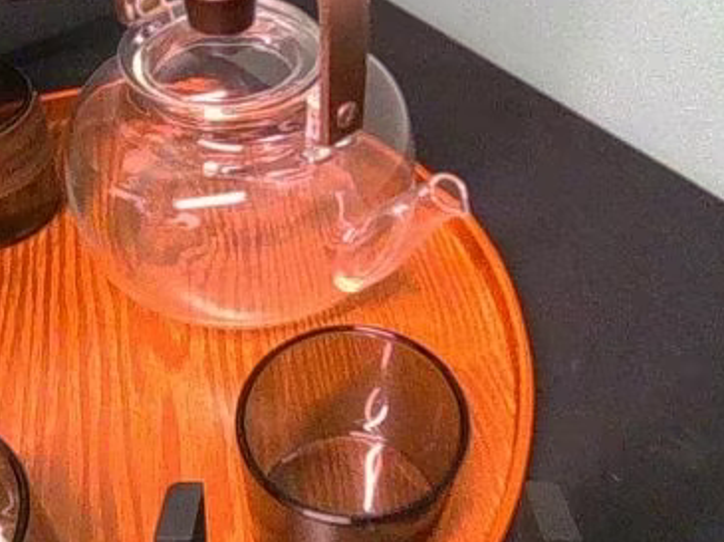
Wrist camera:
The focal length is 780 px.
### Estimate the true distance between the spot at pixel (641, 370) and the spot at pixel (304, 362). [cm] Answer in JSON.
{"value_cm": 14.7}

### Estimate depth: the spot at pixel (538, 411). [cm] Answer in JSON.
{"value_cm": 29.7}

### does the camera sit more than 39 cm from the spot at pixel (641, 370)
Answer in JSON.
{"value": false}

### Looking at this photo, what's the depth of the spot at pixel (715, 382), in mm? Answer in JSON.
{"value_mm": 309}

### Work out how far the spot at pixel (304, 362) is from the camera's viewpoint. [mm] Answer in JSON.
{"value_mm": 242}

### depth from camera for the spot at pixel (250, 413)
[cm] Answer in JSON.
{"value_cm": 22.5}

